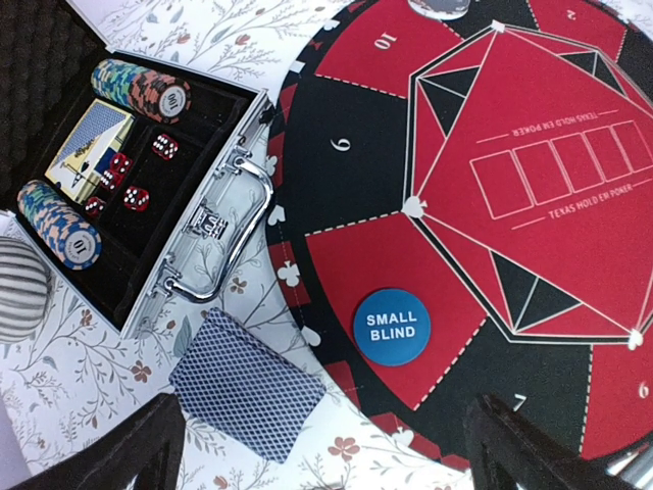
**Direction check: does moving the open case at [204, 225] to the blue button mean going left or right in the image?**
right

**vertically in the picture, does the blue button go down or up to reach the open case at [204, 225]?**
up

